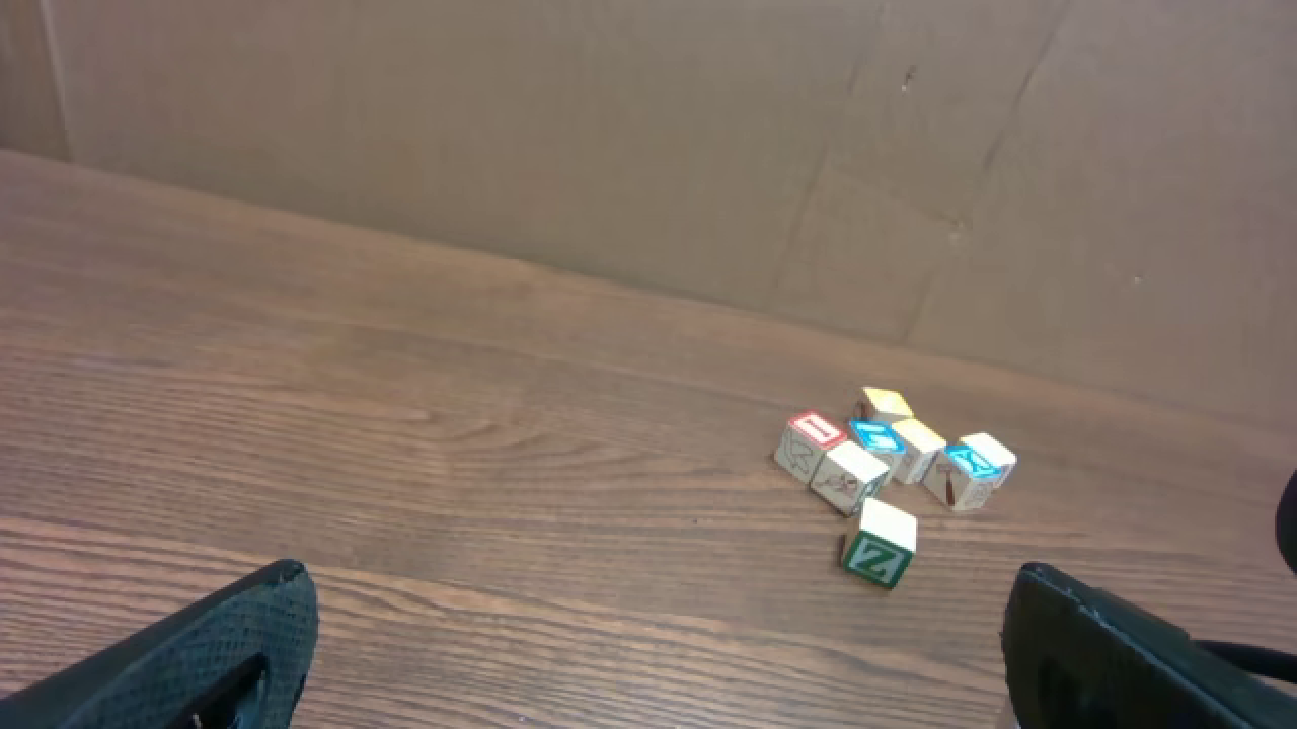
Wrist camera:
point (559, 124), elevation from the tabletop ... 12.4 cm
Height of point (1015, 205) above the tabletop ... 15.5 cm
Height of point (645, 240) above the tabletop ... 4.2 cm
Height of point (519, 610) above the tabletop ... 0.0 cm
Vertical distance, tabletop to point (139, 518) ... 0.0 cm
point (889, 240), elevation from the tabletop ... 9.6 cm
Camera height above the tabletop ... 24.4 cm
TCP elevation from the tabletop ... 16.8 cm
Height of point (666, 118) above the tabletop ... 14.9 cm
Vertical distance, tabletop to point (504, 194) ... 5.2 cm
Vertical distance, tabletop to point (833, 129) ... 17.6 cm
